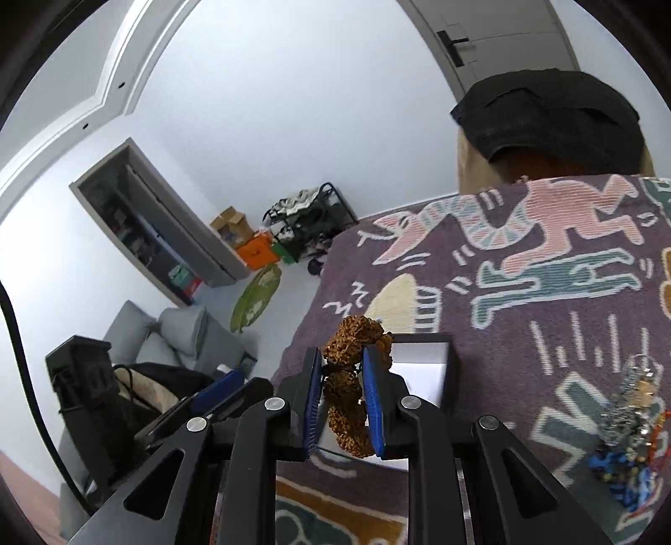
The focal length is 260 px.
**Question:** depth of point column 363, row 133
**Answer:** Approximately 142.2 centimeters

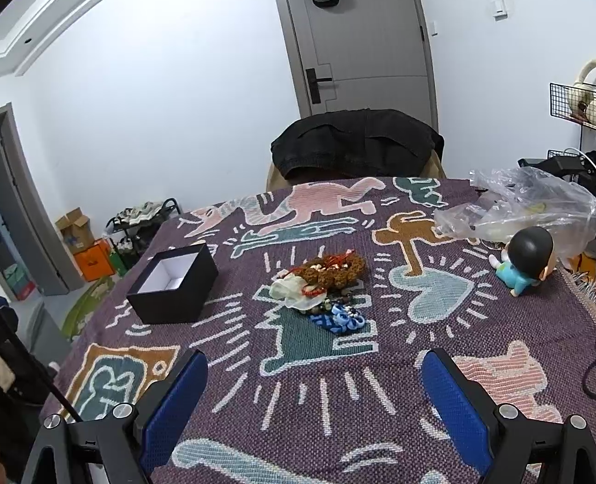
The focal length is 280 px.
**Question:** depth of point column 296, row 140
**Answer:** Approximately 81.3 centimeters

